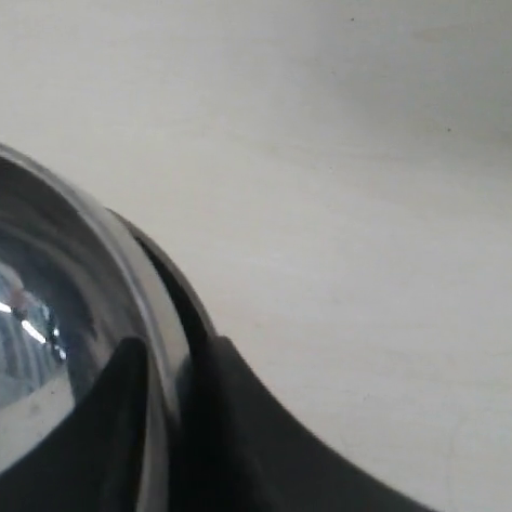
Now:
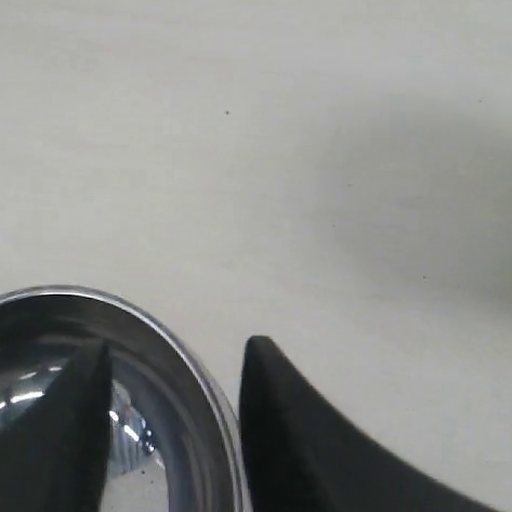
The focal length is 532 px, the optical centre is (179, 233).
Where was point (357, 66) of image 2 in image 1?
out of view
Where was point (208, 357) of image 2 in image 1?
[177, 245]
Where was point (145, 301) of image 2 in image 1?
[97, 182]
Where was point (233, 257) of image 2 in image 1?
[205, 120]
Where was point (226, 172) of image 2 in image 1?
[193, 13]
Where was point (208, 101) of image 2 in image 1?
out of view
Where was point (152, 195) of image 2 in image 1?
[99, 49]
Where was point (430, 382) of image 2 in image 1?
[455, 257]
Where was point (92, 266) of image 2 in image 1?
[28, 144]
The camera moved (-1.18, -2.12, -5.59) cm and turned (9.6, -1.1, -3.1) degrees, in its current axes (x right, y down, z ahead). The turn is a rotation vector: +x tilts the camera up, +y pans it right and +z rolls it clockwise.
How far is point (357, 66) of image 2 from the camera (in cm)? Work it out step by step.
Match in image 1: out of view, so can't triangulate
Estimated depth ~ 32.5 cm
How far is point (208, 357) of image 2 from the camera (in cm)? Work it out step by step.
Match in image 1: (177, 245)
Lens distortion: small
Corrected for the turn = (177, 245) rotated by (-9.6, 1.1, 3.1) degrees = (184, 335)
Parallax in x = 184 - 208 = -24 px
Pixels from centre = 184 - 179 = 5 px
Depth = (focal length * move right - pixels from centre * move ahead) / parallax = (532 * (-1.18) - 5 * (-5.59)) / (-24) = (-627.76 - (-27.95)) / (-24) = -599.81 / (-24) = 25.0 cm
